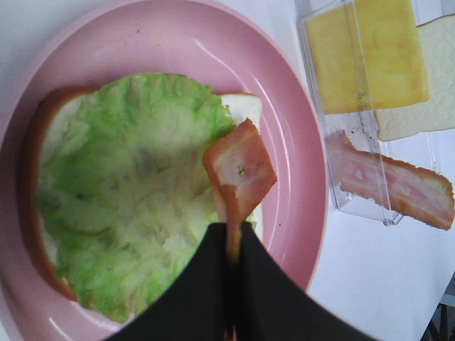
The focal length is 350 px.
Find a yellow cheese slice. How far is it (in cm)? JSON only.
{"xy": [387, 78], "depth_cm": 25.4}
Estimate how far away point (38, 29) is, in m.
0.16
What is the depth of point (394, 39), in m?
0.24
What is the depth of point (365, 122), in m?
0.28
